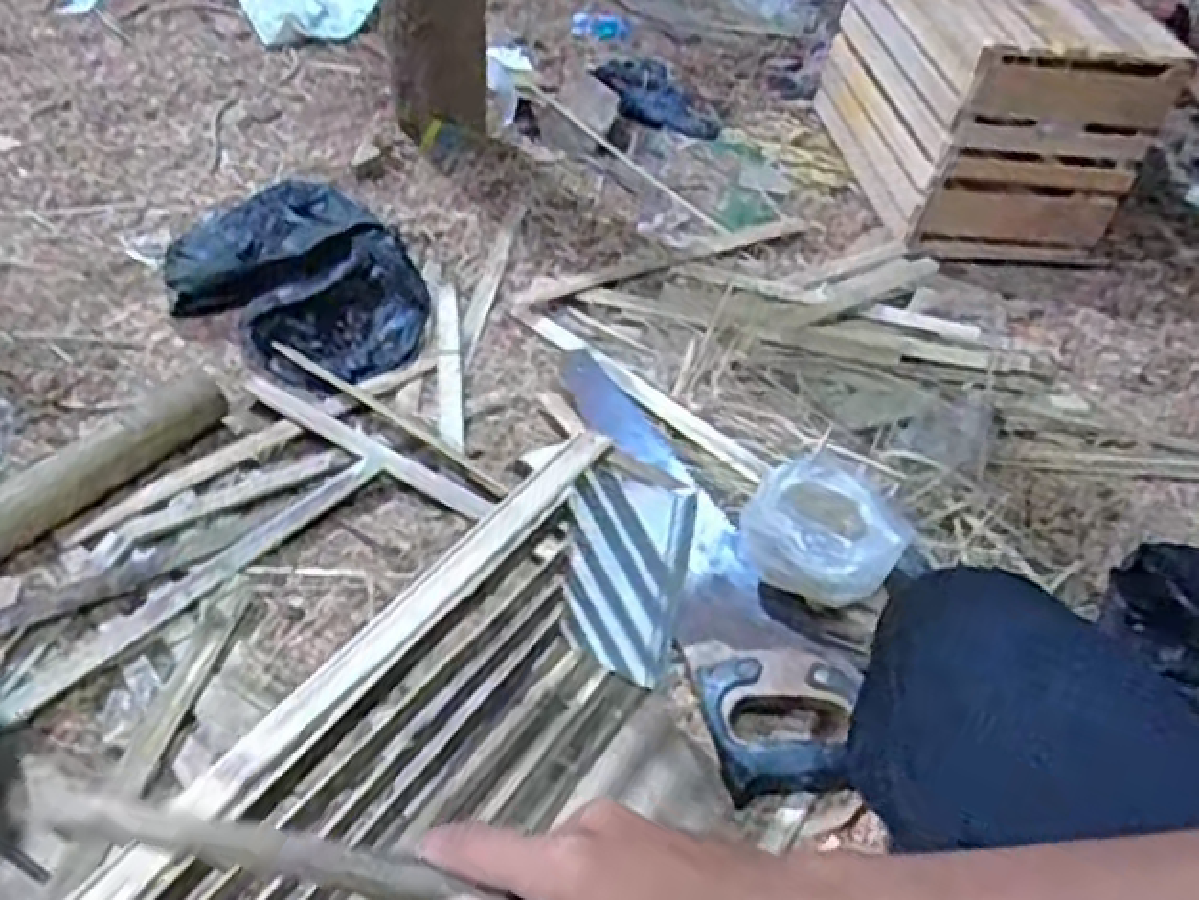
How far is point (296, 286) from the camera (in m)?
1.142
